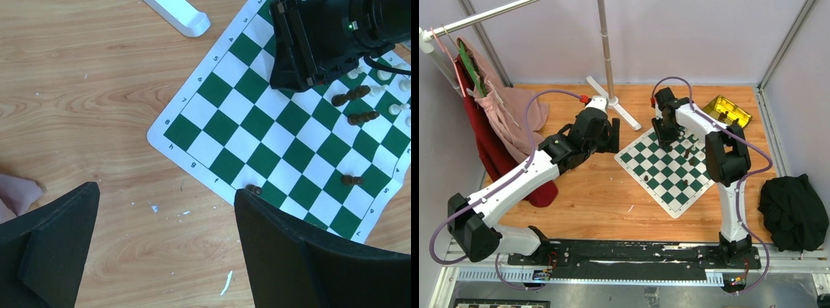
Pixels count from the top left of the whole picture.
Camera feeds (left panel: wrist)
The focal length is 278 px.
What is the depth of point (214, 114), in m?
0.37
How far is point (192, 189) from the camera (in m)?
0.36
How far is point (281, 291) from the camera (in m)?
0.09
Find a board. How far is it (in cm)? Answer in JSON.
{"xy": [287, 128], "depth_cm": 38.5}
